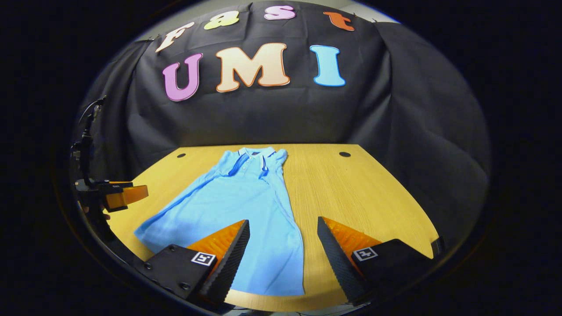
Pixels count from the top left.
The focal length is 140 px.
- Taking 100 centimetres as the threshold, is pixel (257,74) beyond it from the camera? Answer yes or no.
- No.
- Is it the case that pixel (286,253) lies farther from the camera than pixel (234,260)? Answer yes or no.
- Yes.
- Work out whether pixel (225,144) or pixel (275,189) is the more distant one.
- Pixel (225,144).
- Tell me how far into the scene pixel (256,231) sits, measured from the camera.
- Around 25.4 centimetres.
- Depth reading at pixel (340,220)?
- Around 26.3 centimetres.
- distance from pixel (225,144) to pixel (234,260)?
- Around 74.1 centimetres.
